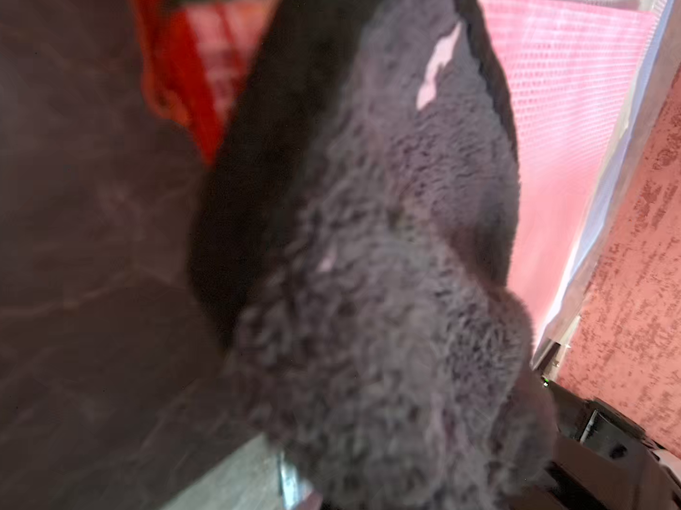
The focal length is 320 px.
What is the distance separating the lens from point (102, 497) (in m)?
0.067

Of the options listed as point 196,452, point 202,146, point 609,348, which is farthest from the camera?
point 609,348

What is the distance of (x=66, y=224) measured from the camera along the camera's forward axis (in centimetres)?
4.8

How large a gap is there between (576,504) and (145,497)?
0.136m

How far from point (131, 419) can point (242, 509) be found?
54 millimetres

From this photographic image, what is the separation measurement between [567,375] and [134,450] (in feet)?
2.960

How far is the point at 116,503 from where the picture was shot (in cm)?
7.0

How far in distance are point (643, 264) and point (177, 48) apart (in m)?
0.773

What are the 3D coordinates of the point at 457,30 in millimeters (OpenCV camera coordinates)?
(25, -44, 65)

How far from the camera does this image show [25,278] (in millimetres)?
47

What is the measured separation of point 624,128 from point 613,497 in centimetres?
32.9

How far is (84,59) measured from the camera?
42 millimetres

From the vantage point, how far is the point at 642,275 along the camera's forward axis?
553 mm

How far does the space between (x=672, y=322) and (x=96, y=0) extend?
82.6 centimetres

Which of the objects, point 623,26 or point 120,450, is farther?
point 623,26

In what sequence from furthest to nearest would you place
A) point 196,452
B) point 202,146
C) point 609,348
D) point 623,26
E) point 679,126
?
point 609,348 → point 679,126 → point 623,26 → point 196,452 → point 202,146

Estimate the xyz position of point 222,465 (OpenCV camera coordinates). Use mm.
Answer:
(-30, 51, 86)

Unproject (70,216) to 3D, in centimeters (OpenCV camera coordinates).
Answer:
(-3.7, -0.5, 4.8)

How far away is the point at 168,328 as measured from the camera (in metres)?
0.063

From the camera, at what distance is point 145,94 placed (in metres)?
0.048

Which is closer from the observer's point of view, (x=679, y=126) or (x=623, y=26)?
(x=623, y=26)

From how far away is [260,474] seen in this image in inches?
3.85

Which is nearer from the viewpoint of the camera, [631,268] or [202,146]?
[202,146]
